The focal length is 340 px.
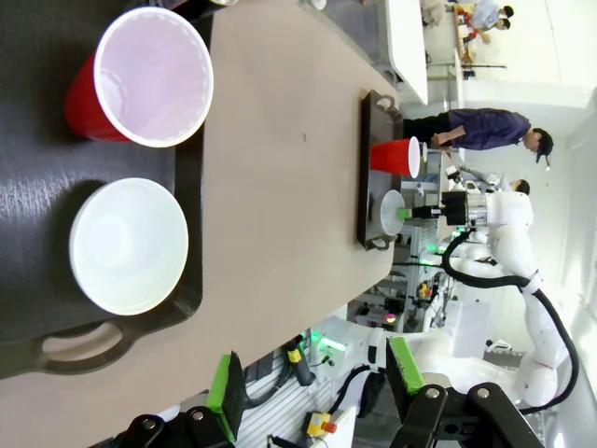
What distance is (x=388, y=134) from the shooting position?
91.2 cm

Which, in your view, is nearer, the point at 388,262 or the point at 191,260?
the point at 191,260

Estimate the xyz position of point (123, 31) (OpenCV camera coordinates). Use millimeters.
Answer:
(-119, -134, 180)

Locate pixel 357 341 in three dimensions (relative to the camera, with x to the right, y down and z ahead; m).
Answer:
(0.172, 0.325, 0.937)

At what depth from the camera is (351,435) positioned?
117.3 cm

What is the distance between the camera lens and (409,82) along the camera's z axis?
115.1 cm

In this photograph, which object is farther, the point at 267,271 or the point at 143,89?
the point at 267,271

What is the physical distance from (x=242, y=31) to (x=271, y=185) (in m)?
0.227

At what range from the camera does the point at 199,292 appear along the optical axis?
0.357 metres

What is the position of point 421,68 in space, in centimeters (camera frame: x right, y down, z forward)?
(54.3, -71.0, 131.6)

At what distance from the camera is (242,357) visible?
18.55 inches

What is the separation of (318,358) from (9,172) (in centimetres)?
92.3

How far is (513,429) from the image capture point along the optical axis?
2.70 inches

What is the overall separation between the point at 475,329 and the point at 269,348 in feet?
7.131

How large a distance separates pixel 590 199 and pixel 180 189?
167.70 inches

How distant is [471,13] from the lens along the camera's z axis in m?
3.182

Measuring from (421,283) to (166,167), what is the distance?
228.1 centimetres

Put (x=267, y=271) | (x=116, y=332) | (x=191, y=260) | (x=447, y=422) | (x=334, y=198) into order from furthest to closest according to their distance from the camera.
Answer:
(x=334, y=198) → (x=267, y=271) → (x=191, y=260) → (x=116, y=332) → (x=447, y=422)

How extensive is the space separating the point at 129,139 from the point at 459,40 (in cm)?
438.8

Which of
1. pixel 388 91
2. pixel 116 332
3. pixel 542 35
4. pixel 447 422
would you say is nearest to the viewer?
pixel 447 422

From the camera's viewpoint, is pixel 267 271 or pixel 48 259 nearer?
pixel 48 259

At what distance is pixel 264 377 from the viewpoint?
769 millimetres

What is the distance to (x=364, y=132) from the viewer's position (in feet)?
2.510
